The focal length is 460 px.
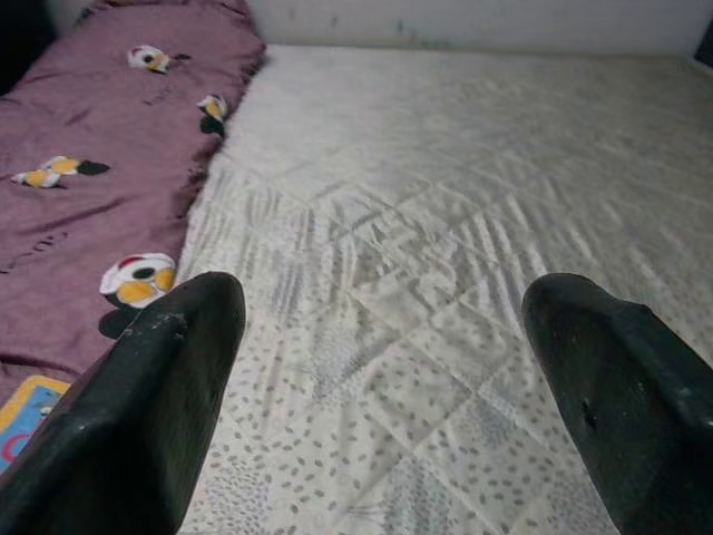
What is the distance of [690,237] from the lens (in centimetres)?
68.0

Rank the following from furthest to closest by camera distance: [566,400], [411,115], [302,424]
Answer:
[411,115], [302,424], [566,400]

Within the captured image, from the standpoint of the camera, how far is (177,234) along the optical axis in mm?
632

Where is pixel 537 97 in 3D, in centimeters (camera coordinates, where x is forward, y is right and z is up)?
(106.6, 41.9, 40.3)

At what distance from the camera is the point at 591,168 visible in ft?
2.715

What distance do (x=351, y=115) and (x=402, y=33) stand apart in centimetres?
50.5

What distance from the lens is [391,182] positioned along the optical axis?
767mm

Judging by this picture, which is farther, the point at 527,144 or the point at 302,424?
the point at 527,144

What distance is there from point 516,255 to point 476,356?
19.5 centimetres

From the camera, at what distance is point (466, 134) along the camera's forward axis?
908 mm

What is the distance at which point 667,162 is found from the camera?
2.808 ft

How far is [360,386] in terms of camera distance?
1.549ft

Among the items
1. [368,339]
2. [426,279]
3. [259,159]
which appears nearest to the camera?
[368,339]

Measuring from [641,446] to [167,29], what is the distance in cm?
131.2

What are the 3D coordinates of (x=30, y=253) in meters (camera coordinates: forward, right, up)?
(0.576, -0.419, 0.019)

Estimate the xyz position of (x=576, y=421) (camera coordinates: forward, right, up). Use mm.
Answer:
(80, 38, -27)

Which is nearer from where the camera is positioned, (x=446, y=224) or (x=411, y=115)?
(x=446, y=224)

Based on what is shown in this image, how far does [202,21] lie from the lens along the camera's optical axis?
1.130 m

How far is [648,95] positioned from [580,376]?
1301 mm

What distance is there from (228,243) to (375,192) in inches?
9.88

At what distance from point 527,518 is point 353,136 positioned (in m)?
0.708

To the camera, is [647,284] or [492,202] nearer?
[647,284]

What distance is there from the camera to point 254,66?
1.108 meters
